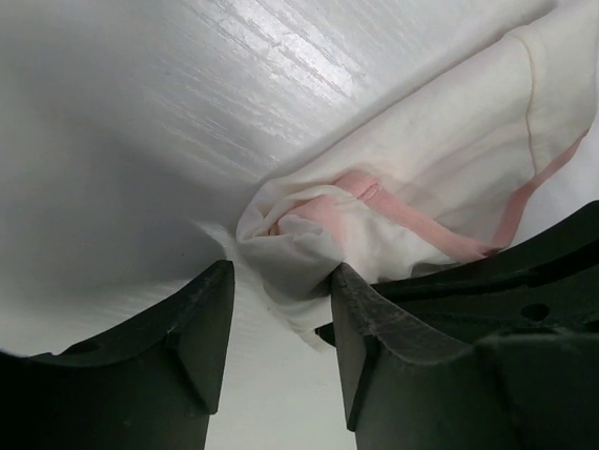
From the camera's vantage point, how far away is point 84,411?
5.3cm

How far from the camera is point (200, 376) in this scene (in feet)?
0.354

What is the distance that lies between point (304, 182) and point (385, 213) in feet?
0.124

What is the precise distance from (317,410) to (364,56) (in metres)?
0.197

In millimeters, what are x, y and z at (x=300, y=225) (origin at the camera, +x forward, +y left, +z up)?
(140, 0, 0)

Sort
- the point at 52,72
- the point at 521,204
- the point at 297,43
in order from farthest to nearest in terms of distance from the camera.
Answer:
the point at 521,204 → the point at 297,43 → the point at 52,72

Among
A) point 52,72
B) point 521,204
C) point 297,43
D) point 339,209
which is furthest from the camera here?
point 521,204

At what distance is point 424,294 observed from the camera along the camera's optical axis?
0.171 metres

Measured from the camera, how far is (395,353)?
0.222 feet

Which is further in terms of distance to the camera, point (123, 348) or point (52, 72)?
point (52, 72)

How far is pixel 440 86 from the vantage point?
0.504ft

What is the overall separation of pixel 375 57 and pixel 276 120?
0.040 metres

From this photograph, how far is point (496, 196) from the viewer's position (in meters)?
0.207

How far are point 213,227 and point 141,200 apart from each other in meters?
0.027

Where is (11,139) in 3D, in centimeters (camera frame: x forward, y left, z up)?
(10.1, 7.2, 2.1)

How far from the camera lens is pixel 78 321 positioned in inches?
5.39

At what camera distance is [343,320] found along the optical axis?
4.88 inches

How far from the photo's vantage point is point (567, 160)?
0.693 feet

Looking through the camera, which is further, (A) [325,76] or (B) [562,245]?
(B) [562,245]

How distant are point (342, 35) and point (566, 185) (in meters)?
0.189

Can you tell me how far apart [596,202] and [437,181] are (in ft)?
0.209

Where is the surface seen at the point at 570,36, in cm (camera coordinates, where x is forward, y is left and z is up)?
(16.4, -10.9, 7.6)
